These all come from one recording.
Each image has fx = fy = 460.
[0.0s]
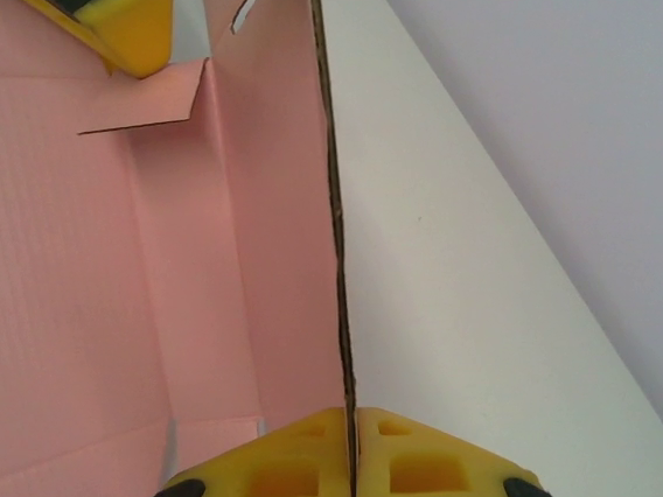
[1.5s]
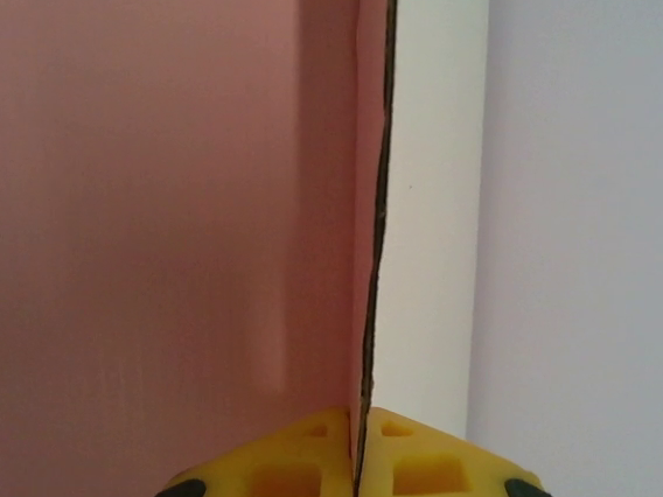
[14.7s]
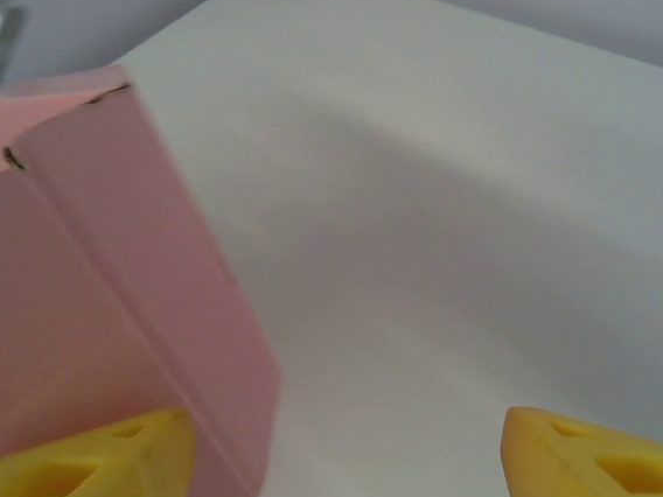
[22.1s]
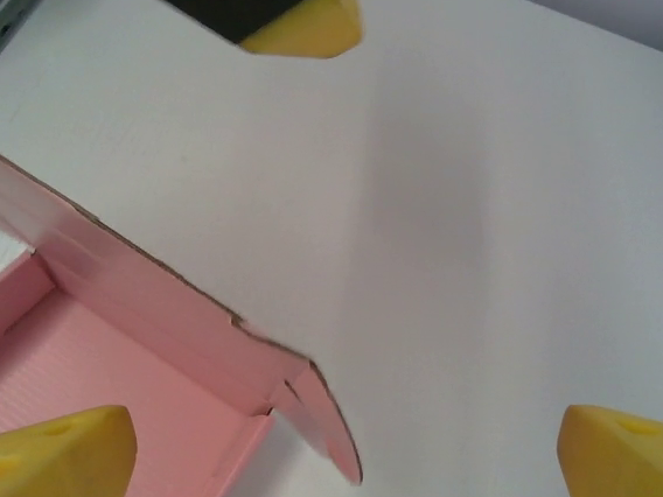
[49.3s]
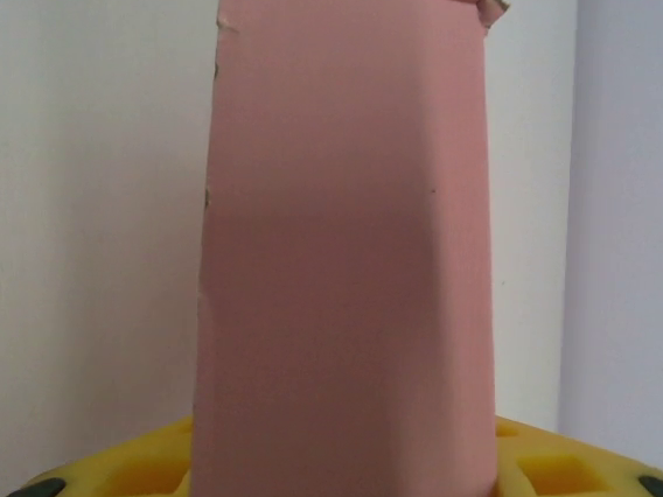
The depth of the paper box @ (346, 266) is 6 cm.
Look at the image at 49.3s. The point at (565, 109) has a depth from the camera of 43 cm.
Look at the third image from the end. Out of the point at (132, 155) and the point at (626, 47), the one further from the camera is the point at (626, 47).
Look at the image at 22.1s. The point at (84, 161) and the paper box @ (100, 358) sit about 14 cm from each other.
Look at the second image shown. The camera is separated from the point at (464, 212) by 41 cm.
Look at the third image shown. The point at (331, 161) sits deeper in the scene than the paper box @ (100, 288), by 38 cm.
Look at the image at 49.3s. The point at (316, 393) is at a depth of 6 cm.
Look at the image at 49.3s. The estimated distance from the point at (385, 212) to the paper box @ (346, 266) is 1 cm.
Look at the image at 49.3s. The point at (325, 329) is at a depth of 6 cm.
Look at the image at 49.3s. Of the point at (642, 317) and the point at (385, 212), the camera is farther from the point at (642, 317).
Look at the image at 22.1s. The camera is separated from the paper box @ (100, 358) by 26 cm.
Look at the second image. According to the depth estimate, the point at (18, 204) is 11 cm from the camera.
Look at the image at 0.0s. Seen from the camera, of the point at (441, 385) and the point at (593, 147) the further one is the point at (593, 147).
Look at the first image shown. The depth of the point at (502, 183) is 49 cm.
